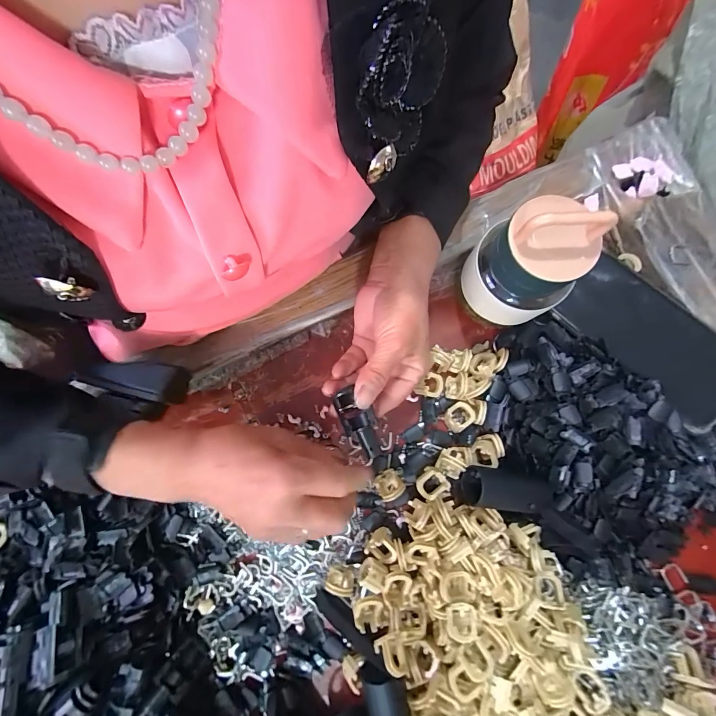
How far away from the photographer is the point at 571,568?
0.289m

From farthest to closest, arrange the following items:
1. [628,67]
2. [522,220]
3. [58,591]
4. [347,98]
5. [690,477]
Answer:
[628,67] > [690,477] > [58,591] > [522,220] > [347,98]

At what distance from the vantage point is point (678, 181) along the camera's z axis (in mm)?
330

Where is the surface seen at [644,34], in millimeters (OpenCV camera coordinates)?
(463, -522, 562)

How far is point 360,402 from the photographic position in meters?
0.245

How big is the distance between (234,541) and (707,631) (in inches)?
15.68

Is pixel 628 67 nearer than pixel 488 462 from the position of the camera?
No

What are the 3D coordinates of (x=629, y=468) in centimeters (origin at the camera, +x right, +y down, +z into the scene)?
(21.3, 8.6, 27.2)

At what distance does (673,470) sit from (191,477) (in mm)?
362

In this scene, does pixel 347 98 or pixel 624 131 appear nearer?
pixel 347 98

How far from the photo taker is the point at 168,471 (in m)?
0.218

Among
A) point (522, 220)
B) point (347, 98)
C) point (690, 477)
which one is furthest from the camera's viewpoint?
point (690, 477)

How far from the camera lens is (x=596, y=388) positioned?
0.929 ft

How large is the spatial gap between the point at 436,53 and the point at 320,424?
26.2cm

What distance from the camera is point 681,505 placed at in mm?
286

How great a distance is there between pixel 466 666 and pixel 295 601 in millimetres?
138

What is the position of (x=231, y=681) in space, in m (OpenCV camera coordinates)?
(-0.102, 0.261, 0.281)

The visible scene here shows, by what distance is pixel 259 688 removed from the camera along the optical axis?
282 millimetres

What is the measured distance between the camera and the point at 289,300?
1.054 ft

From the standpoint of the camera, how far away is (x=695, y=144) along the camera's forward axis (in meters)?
0.359

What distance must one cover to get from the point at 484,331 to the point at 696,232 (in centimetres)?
20.3

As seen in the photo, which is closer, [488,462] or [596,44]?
[488,462]
